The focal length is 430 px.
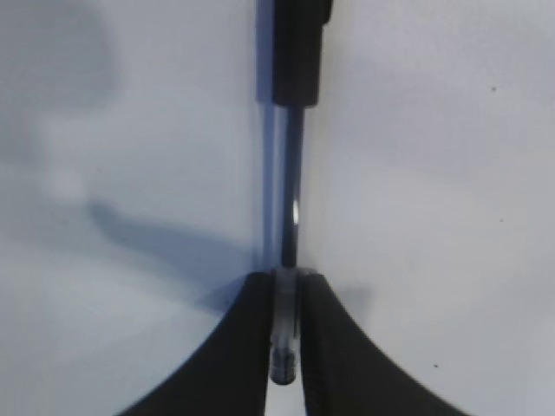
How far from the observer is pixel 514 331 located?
5.51 inches

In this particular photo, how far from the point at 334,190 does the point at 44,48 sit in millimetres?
72

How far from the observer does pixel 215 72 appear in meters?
0.10

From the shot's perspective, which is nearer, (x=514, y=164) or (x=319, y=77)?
(x=319, y=77)

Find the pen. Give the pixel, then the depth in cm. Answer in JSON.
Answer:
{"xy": [290, 208], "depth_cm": 11.0}

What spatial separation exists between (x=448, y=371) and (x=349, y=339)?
0.08 meters

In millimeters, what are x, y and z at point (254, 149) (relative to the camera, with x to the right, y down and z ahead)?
(-6, -11, 103)

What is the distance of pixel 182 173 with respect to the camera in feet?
0.34

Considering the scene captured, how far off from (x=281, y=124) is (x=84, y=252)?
0.195ft

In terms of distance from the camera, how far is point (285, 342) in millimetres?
121

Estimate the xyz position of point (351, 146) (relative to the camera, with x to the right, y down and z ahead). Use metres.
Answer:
(0.018, -0.012, 0.106)

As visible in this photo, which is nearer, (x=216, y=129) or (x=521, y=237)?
(x=216, y=129)

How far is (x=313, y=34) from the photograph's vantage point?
8.5 cm

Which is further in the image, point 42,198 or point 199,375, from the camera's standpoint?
point 42,198

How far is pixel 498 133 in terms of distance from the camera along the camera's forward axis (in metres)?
0.11

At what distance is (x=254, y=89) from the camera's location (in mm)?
97

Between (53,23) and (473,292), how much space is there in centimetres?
13.1

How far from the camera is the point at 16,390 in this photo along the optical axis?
124 mm
